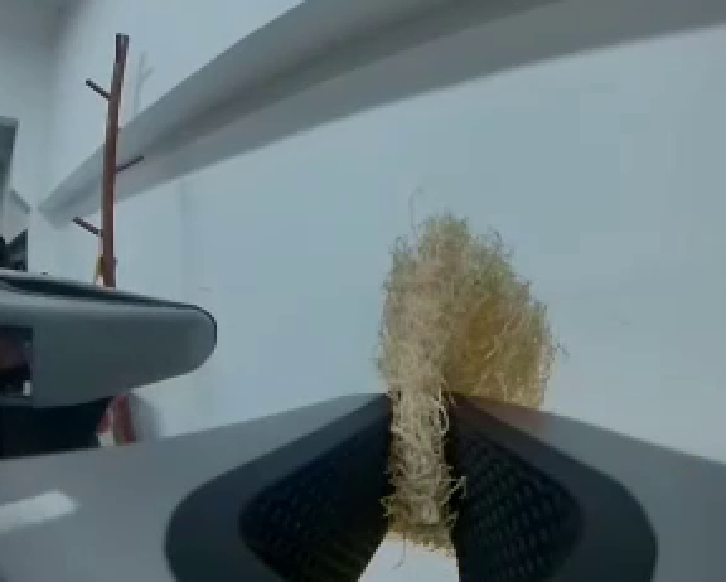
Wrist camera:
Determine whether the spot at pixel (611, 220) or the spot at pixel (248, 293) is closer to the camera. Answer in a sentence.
The spot at pixel (611, 220) sits closer.

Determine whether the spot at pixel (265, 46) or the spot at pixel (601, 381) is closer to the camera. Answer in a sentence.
The spot at pixel (601, 381) sits closer.

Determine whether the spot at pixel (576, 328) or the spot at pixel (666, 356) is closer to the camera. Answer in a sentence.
The spot at pixel (666, 356) sits closer.

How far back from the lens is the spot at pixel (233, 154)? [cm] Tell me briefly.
81.4cm or so.

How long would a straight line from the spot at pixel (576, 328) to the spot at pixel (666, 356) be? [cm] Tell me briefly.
Close to 11.1cm.

